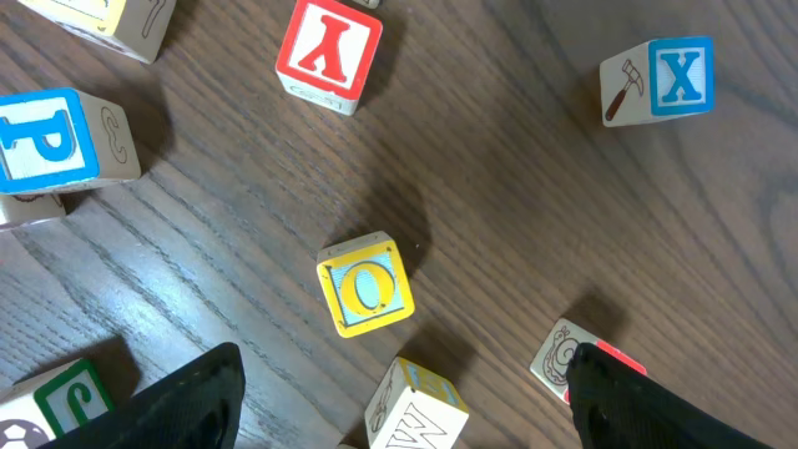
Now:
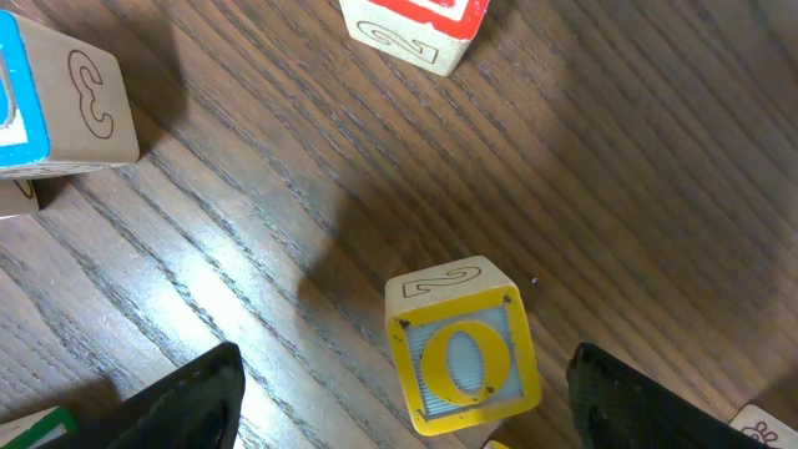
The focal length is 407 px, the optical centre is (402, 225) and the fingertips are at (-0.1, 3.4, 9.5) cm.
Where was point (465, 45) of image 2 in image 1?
[356, 102]
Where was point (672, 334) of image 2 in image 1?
[509, 276]
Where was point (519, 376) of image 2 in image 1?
[399, 296]
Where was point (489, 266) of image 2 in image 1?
[383, 235]
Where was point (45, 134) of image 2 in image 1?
[96, 161]
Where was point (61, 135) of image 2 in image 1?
[104, 162]
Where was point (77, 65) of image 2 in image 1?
[106, 116]
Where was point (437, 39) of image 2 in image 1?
[338, 99]
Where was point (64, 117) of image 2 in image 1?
[103, 151]
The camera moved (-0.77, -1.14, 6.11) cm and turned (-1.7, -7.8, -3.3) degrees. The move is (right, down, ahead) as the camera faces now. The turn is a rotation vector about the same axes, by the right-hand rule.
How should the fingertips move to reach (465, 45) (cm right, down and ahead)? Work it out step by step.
In image 1: (356, 102)
Lens distortion: small
Corrected for the turn = (356, 102) rotated by (1.7, 7.8, 3.3) degrees = (419, 88)
Disparity in x = 419 - 465 = -46 px
Pixels from centre = 419 - 402 = 17 px
Depth = (focal length × move right - pixels from centre × move ahead) / disparity = (407 × (-0.77) - 17 × 6.11) / (-46) = (-313.39 - 103.87) / (-46) = -417.26 / (-46) = 9.1 cm
Right of the camera = (x - centre x) × depth / focal length = (465 - 402) × 9.1 / 407 = 1.4 cm
Down from the camera = (y - centre y) × depth / focal length = (45 - 225) × 9.1 / 407 = -4.0 cm
Offset = (right, down, depth) - fingertips = (1.4, -4.0, 9.1) - (-0.1, 3.4, 9.5) = (1.5, -7.4, -0.4) cm
Between the fingers? no
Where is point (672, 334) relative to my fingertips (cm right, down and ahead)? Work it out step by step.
In image 1: (509, 276)
Lens distortion: small
Corrected for the turn = (509, 276) rotated by (1.7, 7.8, 3.3) degrees = (567, 274)
Disparity in x = 567 - 672 = -105 px
Pixels from centre = 567 - 402 = 165 px
Depth = (focal length × move right - pixels from centre × move ahead) / disparity = (407 × (-0.77) - 165 × 6.11) / (-105) = (-313.39 - 1008.15) / (-105) = -1321.54 / (-105) = 12.6 cm
Right of the camera = (x - centre x) × depth / focal length = (672 - 402) × 12.6 / 407 = 8.4 cm
Down from the camera = (y - centre y) × depth / focal length = (334 - 225) × 12.6 / 407 = 3.4 cm
Offset = (right, down, depth) - fingertips = (8.4, 3.4, 12.6) - (-0.1, 3.4, 9.5) = (8.5, 0.0, 3.1) cm
Between the fingers? no
